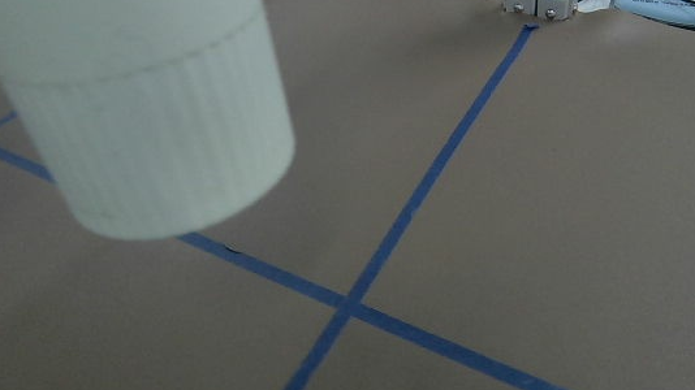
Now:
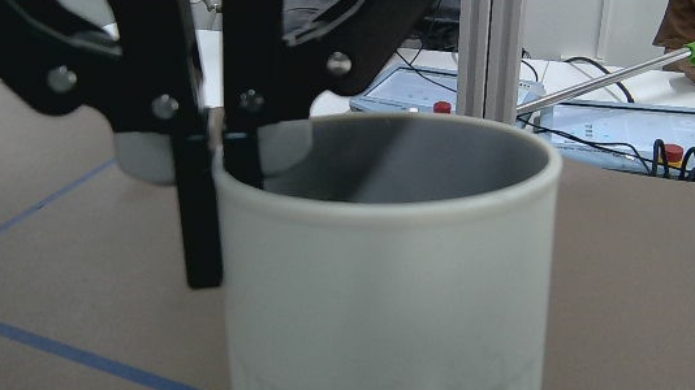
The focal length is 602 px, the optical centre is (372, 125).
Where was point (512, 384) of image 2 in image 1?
moved
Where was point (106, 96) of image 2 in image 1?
out of view
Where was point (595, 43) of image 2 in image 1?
out of view
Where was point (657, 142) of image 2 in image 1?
out of view
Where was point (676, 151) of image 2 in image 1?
out of view
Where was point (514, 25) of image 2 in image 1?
out of view
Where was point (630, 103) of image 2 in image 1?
out of view
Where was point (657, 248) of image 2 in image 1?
out of view
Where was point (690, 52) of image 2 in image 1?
out of view
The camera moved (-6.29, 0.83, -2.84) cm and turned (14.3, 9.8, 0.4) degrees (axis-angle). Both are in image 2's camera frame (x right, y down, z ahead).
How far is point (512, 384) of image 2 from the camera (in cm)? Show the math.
Match in image 1: it moved, so can't triangulate
Estimated depth ~ 14.3 cm
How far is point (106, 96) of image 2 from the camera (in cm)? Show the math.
Match in image 1: out of view, so can't triangulate
Estimated depth ~ 13.2 cm
